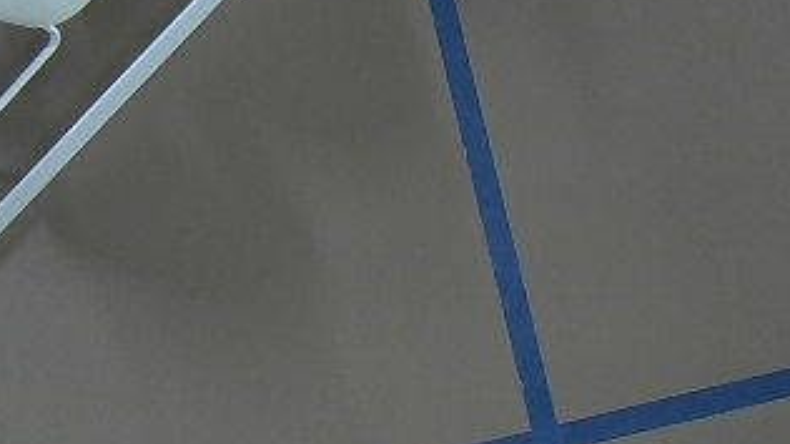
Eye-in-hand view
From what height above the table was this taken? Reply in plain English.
It's 42.6 centimeters up.
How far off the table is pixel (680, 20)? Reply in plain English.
It's 0.0 centimeters up.
